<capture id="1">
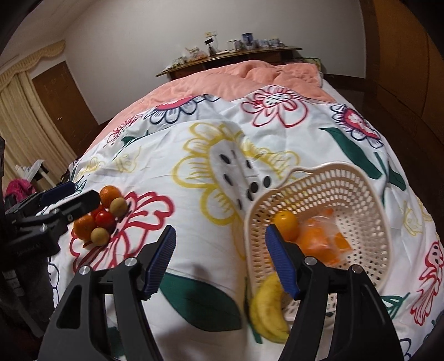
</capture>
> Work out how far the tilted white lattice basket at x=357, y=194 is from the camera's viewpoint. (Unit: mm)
157 mm
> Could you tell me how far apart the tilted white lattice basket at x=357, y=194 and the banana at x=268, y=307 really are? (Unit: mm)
164 mm
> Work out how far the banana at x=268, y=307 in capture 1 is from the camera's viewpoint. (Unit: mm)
129 mm
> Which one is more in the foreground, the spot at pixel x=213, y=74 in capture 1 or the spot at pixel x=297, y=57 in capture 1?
the spot at pixel x=213, y=74 in capture 1
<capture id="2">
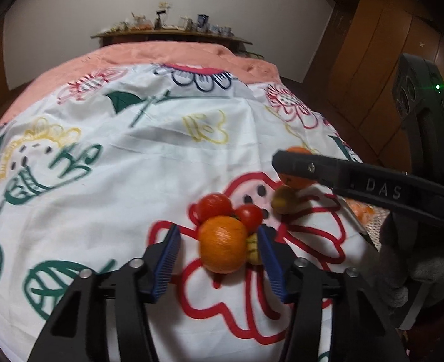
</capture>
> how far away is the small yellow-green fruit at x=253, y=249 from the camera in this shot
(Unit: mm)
127 mm
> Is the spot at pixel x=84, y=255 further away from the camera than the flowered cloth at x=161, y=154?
no
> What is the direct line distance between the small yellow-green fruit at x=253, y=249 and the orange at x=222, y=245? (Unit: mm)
31 mm
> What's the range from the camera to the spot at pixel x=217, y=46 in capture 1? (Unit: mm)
1955 mm
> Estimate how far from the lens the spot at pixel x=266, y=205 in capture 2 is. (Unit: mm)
175 mm
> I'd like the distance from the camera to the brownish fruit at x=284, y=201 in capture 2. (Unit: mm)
160 mm
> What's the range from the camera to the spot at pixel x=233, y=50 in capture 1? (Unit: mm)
1778 mm
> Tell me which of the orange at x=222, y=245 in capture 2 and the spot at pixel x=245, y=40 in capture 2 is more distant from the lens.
the spot at pixel x=245, y=40 in capture 2
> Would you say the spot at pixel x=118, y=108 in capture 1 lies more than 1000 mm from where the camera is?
yes
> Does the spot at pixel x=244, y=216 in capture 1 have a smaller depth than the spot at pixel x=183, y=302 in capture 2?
no
